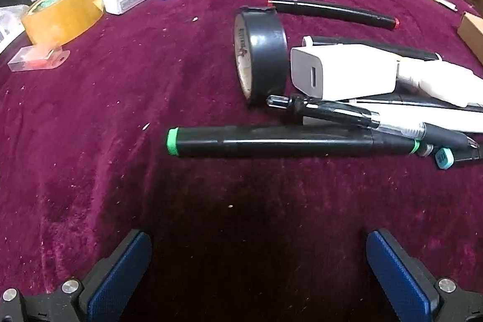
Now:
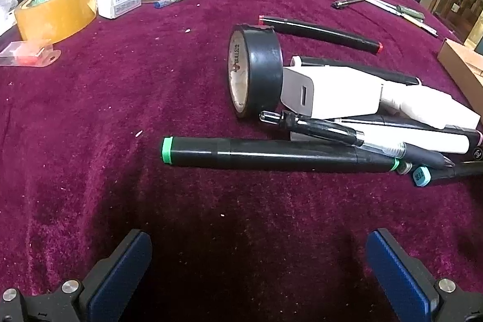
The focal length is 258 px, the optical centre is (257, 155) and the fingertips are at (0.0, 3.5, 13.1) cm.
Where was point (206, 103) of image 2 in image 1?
[214, 91]
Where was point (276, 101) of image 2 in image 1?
[283, 85]
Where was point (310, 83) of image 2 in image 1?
[319, 63]
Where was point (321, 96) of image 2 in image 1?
[331, 76]
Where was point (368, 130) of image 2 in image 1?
[384, 111]
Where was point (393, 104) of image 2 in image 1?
[411, 82]
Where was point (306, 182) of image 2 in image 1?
[319, 168]
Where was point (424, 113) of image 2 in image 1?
[445, 91]
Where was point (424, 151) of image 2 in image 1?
[446, 131]
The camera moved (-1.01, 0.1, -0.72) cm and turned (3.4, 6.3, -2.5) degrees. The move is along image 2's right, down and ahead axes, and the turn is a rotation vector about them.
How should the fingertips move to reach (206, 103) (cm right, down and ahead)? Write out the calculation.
Same point in image 1: (214, 91)
Lens distortion: small
Without the rotation = (214, 91) rotated by (-3.4, -6.3, 2.5) degrees = (188, 103)
Parallax in x = 188 - 206 = -18 px
Pixels from centre = 188 - 257 = -69 px
Depth = (focal length · move right - pixels from centre · move ahead) / parallax = (258 · (-1.01) - (-69) · (-0.72)) / (-18) = (-260.58 - 49.68) / (-18) = -310.26 / (-18) = 17.2 cm
Right of the camera ≈ -3.5 cm
Down from the camera ≈ -3.7 cm
From the fingertips = (right, down, depth) - fingertips = (-3.5, -3.7, 17.2) - (0.0, 3.5, 13.1) = (-3.5, -7.2, 4.1) cm
Between the fingers? no
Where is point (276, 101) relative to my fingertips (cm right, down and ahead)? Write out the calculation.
Same point in image 1: (283, 85)
Lens distortion: small
Without the rotation = (283, 85) rotated by (-3.4, -6.3, 2.5) degrees = (257, 102)
Parallax in x = 257 - 276 = -19 px
Pixels from centre = 257 - 257 = 0 px
Depth = (focal length · move right - pixels from centre · move ahead) / parallax = (258 · (-1.01) - 0 · (-0.72)) / (-19) = (-260.58 - 0) / (-19) = -260.58 / (-19) = 13.7 cm
Right of the camera = (x - centre x) · depth / focal length = (276 - 257) · 13.7 / 258 = 1.0 cm
Down from the camera = (y - centre y) · depth / focal length = (101 - 155) · 13.7 / 258 = -2.9 cm
From the fingertips = (right, down, depth) - fingertips = (1.0, -2.9, 13.7) - (0.0, 3.5, 13.1) = (1.0, -6.4, 0.6) cm
Between the fingers? no
